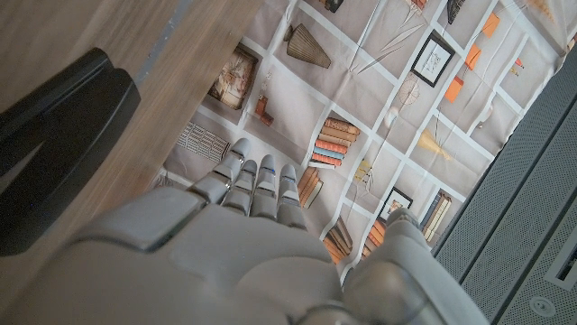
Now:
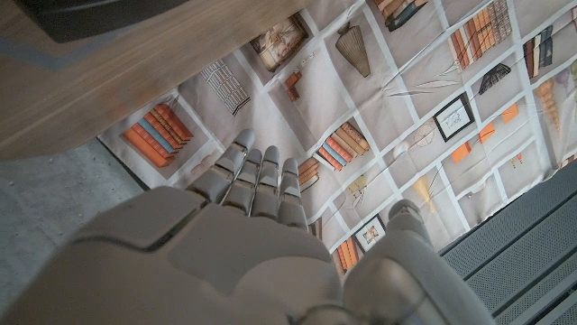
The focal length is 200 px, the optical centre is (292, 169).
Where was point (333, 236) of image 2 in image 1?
[358, 226]
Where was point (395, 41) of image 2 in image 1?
[343, 19]
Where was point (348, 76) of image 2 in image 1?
[311, 75]
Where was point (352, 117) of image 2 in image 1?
[331, 111]
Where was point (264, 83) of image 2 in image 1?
[236, 122]
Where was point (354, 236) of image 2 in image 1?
[379, 217]
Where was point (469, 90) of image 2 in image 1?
[437, 26]
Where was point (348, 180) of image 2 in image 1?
[352, 169]
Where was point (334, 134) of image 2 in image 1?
[320, 135]
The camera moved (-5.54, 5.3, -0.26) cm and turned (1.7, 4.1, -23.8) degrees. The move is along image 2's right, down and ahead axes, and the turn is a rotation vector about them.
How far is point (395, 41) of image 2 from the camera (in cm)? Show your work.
Same point in image 1: (343, 19)
Lens distortion: small, but non-square pixels can throw off triangulation
Estimated depth ≈ 55.4 cm
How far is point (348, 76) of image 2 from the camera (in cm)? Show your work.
Same point in image 1: (311, 75)
Lens distortion: small, but non-square pixels can throw off triangulation
Estimated depth ≈ 56.2 cm
